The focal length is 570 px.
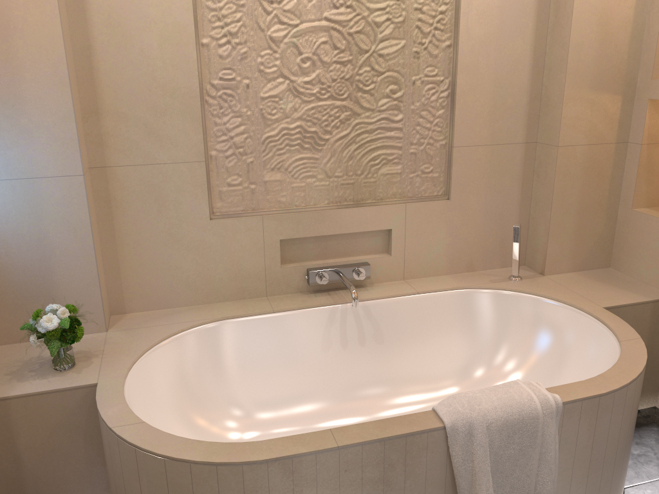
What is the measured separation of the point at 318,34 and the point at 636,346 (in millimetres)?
1642

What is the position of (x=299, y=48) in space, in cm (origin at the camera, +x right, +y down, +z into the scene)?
(-12, -77, 223)

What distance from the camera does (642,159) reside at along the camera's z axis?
253 cm

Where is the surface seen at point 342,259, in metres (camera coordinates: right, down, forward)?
(0.06, 0.06, 2.54)

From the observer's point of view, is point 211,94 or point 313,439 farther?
point 211,94

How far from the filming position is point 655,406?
2573mm

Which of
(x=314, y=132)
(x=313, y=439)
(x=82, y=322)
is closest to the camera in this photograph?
(x=313, y=439)

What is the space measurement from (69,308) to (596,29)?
2.30m

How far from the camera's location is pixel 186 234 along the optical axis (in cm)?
229

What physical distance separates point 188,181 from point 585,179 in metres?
1.73

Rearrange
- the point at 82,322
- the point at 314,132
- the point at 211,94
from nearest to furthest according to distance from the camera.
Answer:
the point at 82,322, the point at 211,94, the point at 314,132

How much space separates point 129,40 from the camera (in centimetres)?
203

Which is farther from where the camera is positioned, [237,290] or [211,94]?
[237,290]

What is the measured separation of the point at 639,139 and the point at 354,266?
1.38 m

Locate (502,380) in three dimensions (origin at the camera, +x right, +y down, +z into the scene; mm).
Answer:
(751, 578, 2470)

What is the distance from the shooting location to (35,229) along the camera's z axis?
199 cm

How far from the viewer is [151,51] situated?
2.06 metres

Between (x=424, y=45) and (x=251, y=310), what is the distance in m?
1.31

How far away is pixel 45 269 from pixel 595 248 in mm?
2368

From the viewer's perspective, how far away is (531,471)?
166 centimetres

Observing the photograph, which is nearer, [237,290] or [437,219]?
[237,290]

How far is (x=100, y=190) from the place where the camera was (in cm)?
215

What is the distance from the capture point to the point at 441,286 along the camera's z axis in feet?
8.37
